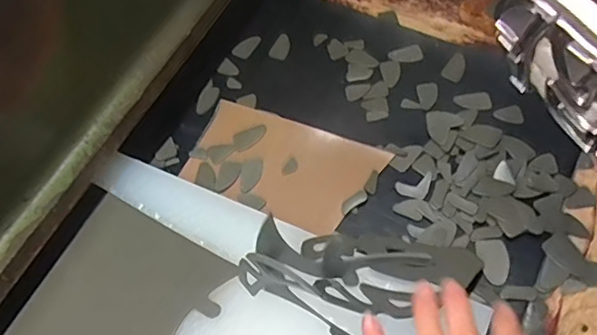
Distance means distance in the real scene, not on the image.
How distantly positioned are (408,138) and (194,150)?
22.3 cm

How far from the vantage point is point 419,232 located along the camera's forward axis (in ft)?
1.604

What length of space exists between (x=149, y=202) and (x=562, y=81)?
351 millimetres

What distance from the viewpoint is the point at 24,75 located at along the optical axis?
39.3 centimetres

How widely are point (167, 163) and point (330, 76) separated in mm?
204

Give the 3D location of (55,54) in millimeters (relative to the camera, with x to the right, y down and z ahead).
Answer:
(-188, -87, 412)

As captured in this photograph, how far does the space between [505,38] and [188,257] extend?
0.992 feet

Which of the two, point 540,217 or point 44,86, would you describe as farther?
point 540,217

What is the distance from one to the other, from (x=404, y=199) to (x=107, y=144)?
27.6 cm

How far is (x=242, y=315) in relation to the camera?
422mm

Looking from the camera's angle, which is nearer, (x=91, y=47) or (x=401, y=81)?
(x=91, y=47)

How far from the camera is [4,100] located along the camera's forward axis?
38.4cm

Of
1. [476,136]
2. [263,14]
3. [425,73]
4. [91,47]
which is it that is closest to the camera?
[91,47]

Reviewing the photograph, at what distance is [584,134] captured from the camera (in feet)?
1.189

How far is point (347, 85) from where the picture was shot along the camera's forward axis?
1.932 ft

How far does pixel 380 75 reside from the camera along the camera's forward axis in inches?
23.26

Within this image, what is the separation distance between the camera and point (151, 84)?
500mm

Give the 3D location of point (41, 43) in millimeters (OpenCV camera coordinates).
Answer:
(-192, -93, 398)

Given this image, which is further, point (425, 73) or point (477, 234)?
point (425, 73)

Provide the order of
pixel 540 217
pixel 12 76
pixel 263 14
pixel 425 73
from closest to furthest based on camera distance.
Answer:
1. pixel 12 76
2. pixel 540 217
3. pixel 425 73
4. pixel 263 14

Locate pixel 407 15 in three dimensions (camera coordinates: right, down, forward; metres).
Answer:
(0.132, -0.183, 0.640)

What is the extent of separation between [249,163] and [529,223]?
10.58 inches

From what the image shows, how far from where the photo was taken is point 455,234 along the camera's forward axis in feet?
1.585
